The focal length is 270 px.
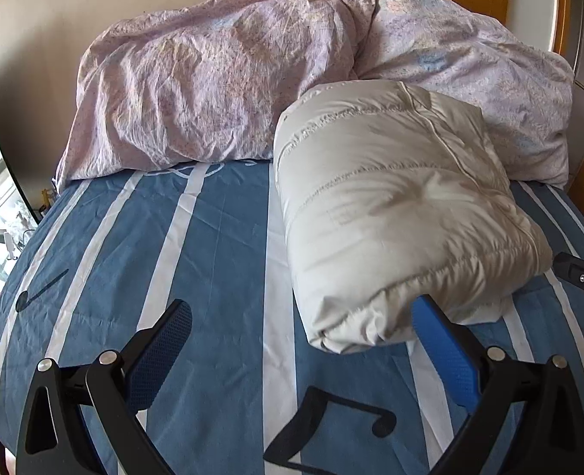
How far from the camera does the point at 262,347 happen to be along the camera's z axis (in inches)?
8.88

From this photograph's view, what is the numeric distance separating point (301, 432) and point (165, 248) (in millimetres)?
255

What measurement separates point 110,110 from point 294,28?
1.131 ft

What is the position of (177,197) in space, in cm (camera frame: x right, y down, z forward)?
(-17.1, -5.8, 37.0)

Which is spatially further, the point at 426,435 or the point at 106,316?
the point at 106,316

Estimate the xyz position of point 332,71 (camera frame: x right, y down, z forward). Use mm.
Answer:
(60, -254, 350)

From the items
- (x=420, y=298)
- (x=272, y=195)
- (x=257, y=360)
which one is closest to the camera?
(x=420, y=298)

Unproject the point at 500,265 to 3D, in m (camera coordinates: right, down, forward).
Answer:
(0.146, 0.022, 0.144)

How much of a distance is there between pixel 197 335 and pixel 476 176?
305 mm

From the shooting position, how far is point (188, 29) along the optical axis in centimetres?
33.4

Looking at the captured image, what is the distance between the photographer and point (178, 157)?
0.405 meters

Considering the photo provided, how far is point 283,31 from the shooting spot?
1.064 ft

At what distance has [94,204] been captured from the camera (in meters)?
0.370

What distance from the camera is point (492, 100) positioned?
326mm

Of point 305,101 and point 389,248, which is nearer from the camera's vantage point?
point 389,248

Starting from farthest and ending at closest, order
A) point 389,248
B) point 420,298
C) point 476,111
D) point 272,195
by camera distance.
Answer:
point 272,195
point 476,111
point 389,248
point 420,298

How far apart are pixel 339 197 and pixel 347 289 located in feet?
0.222

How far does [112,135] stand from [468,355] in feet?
1.718

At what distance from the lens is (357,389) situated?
0.196 meters

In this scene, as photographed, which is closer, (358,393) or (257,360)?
(358,393)

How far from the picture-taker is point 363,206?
0.555 ft

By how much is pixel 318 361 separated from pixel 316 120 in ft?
0.746

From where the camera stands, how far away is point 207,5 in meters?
0.305
